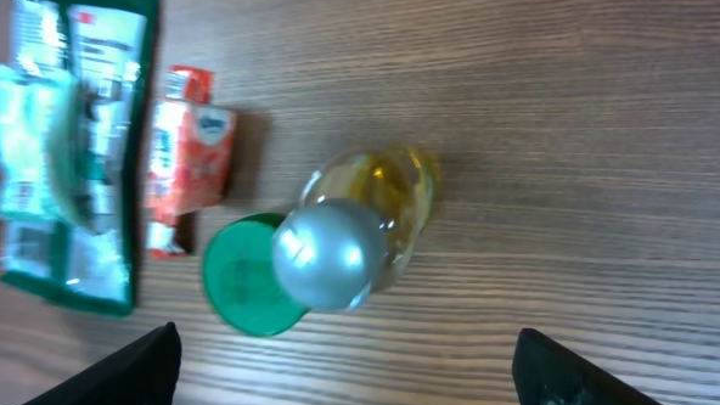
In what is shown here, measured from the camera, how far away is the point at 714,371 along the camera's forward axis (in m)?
0.236

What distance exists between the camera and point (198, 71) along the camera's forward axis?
288mm

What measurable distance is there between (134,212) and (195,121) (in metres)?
0.134

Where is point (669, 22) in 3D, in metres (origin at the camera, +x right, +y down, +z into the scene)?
(0.166, -0.097, 0.216)

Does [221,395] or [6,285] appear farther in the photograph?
[6,285]

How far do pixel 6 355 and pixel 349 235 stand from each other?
492 millimetres

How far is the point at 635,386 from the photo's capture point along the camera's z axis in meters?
0.248

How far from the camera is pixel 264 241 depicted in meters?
0.203

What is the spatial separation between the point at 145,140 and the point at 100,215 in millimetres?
72

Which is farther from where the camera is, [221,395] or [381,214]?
[221,395]

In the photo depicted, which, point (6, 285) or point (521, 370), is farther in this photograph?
point (6, 285)

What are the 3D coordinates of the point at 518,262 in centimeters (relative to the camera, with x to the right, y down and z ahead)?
(10.1, 3.8, 25.4)

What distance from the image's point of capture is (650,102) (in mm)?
223

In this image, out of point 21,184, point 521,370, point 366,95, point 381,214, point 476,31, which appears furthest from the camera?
point 21,184

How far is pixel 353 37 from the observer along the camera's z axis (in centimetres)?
25.9

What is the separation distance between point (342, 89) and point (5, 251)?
37.7 centimetres

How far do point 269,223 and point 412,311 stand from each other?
12.8 centimetres

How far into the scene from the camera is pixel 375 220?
0.406 feet

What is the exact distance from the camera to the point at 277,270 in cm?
11.3

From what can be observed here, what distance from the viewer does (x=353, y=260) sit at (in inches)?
4.28

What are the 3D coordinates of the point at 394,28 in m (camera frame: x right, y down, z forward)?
(0.022, -0.111, 0.252)

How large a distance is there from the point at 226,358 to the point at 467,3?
0.318 metres

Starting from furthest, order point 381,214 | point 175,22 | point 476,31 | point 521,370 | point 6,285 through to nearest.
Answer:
point 6,285, point 175,22, point 476,31, point 381,214, point 521,370
